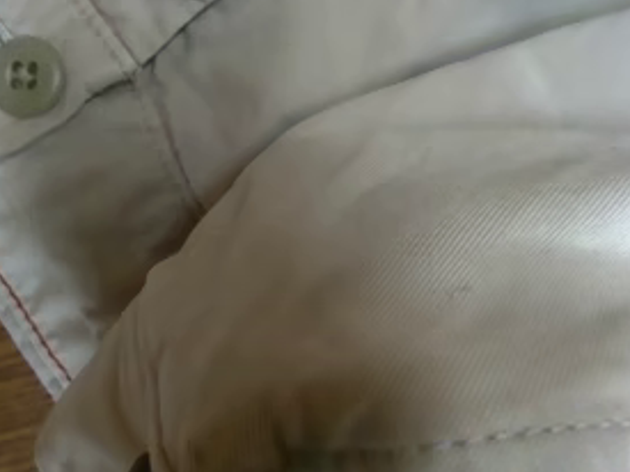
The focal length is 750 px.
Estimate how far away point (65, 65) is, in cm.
16.9
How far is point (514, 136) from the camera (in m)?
0.163
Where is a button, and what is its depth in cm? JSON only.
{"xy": [26, 69], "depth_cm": 16.9}
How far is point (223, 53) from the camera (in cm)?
17.0
